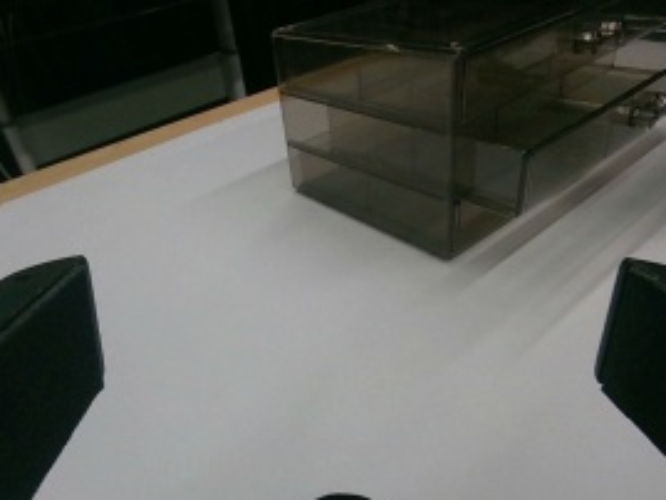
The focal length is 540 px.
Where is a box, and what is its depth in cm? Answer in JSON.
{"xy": [459, 102], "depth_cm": 23.8}
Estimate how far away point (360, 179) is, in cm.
31.0
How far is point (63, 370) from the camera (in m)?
0.081
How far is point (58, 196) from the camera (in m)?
0.420
